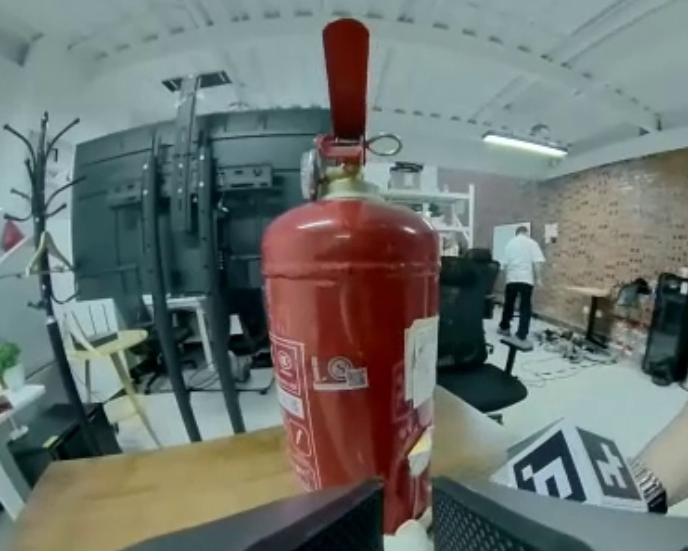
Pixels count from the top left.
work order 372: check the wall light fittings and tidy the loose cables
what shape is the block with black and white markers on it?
a cube
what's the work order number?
372
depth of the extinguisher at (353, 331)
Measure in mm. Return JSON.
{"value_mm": 153}
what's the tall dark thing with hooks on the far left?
it's a coat stand.
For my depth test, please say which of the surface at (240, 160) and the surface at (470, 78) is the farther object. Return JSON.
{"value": "surface at (470, 78)"}
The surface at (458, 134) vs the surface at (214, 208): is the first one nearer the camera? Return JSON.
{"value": false}
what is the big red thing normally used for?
putting out fires
